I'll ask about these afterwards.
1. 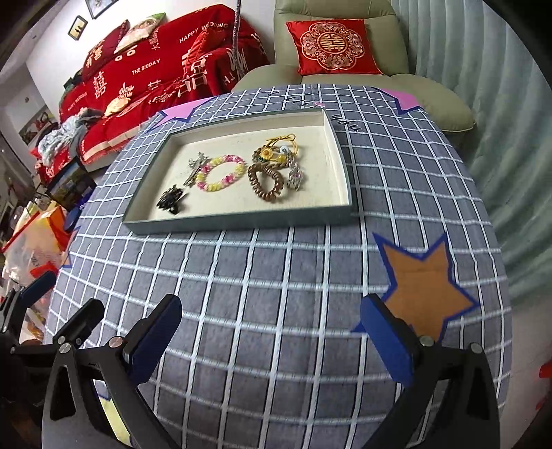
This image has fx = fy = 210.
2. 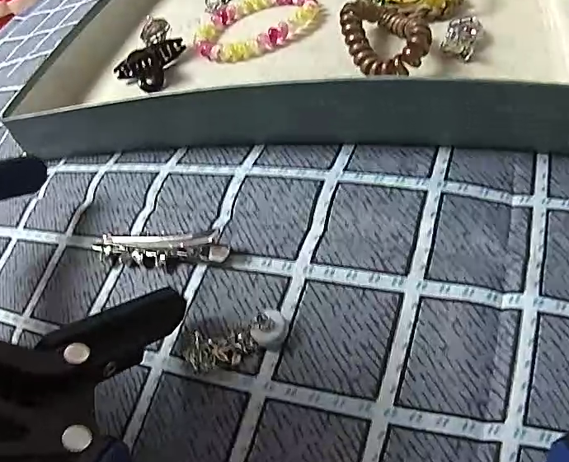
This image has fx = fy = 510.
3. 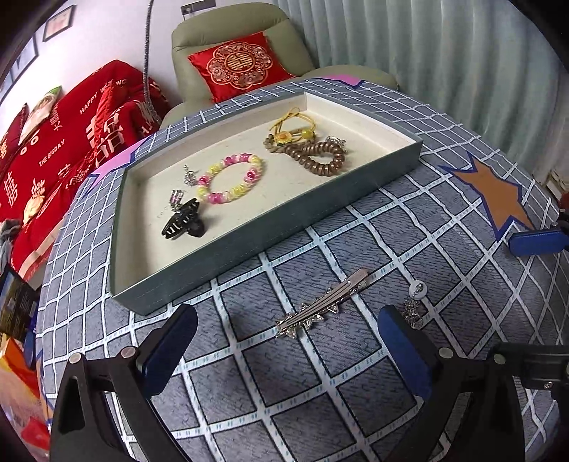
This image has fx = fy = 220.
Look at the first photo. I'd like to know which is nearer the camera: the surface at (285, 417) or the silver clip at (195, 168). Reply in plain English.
The surface at (285, 417) is in front.
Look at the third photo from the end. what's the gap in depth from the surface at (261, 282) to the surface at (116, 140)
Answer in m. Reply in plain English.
Around 0.832 m, I think.
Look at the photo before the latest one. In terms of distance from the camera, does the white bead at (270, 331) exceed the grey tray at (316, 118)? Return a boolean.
false
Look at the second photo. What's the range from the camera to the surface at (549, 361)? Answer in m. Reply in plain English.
0.133 m, roughly.
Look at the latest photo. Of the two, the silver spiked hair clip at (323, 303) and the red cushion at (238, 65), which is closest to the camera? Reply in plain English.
Pretty sure it's the silver spiked hair clip.
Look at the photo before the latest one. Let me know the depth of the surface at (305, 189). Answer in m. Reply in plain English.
Around 0.195 m.
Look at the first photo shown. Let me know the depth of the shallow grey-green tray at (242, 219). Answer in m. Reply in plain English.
Its depth is about 0.220 m.
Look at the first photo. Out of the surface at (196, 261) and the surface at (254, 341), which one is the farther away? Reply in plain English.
Looks like the surface at (196, 261).
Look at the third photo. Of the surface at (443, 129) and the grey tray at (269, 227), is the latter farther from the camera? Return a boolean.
false
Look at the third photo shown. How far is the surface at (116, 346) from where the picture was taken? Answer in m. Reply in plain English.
Around 0.121 m.
